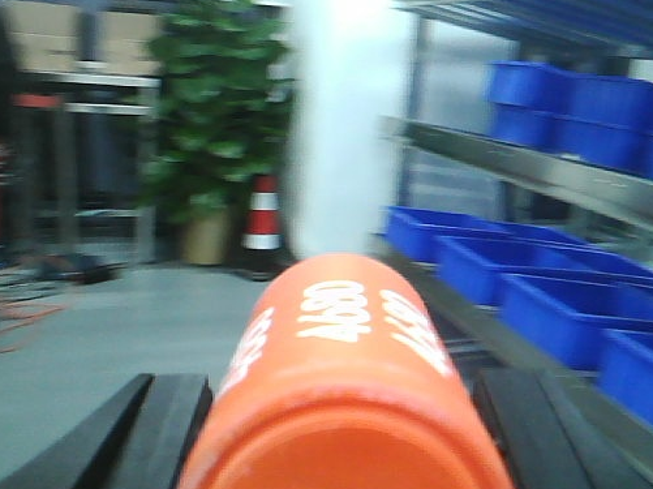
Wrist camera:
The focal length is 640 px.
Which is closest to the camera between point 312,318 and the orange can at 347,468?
the orange can at 347,468

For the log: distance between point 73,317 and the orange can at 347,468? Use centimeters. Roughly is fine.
approx. 337 centimeters

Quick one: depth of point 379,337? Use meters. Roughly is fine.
approx. 0.10 meters

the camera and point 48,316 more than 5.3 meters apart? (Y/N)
N

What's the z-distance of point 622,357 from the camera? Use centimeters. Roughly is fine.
approx. 140 centimeters

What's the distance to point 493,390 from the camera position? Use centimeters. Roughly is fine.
approx. 10 centimeters

